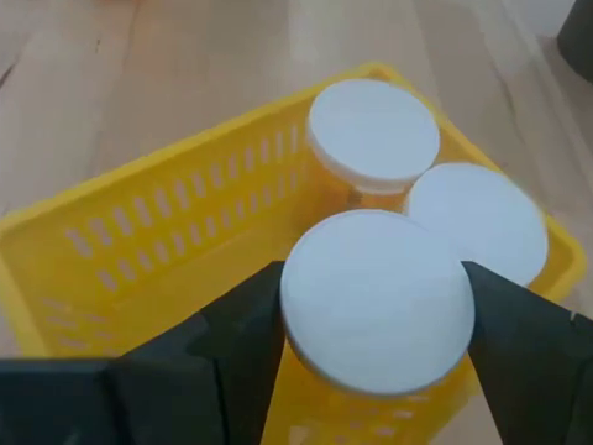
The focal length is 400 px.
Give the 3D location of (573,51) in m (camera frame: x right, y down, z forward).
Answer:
(0.202, -0.125, 0.275)

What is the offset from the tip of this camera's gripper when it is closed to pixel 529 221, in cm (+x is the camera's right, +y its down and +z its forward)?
(5.4, -1.8, 1.3)

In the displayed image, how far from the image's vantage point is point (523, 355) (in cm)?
6.9

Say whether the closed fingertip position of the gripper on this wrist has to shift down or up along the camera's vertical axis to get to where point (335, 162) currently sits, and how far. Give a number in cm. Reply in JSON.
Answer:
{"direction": "up", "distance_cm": 3.7}

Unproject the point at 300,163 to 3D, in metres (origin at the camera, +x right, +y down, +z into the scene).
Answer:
(0.002, -0.025, 0.168)

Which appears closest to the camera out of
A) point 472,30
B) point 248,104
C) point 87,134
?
point 87,134

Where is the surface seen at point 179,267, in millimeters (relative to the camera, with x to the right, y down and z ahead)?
(-47, 18, 168)

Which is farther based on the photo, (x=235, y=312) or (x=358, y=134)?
(x=358, y=134)

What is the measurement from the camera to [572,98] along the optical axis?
26.4 centimetres

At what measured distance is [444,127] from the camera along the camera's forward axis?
0.149 m

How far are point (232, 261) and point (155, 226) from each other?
0.040 metres

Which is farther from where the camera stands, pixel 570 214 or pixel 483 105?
pixel 483 105

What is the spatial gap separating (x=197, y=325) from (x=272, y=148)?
9.5 centimetres

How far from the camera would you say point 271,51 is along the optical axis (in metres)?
0.248

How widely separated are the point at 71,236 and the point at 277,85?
0.149m

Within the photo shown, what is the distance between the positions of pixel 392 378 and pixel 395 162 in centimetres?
6.9

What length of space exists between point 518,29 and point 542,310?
1.005 feet

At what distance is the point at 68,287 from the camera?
131mm

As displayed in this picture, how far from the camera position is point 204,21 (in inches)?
10.00

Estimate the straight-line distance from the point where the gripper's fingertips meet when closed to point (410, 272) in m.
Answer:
0.014

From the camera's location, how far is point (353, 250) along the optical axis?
10.2 centimetres

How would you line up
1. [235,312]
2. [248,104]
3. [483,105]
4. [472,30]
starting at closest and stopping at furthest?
[235,312]
[248,104]
[483,105]
[472,30]

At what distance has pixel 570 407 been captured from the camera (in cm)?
5.7

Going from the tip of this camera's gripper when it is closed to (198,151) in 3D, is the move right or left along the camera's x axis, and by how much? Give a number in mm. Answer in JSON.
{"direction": "left", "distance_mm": 51}

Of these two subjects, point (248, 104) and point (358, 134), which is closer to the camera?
point (358, 134)

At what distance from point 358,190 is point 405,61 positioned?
170 mm

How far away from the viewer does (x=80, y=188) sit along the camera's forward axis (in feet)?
0.395
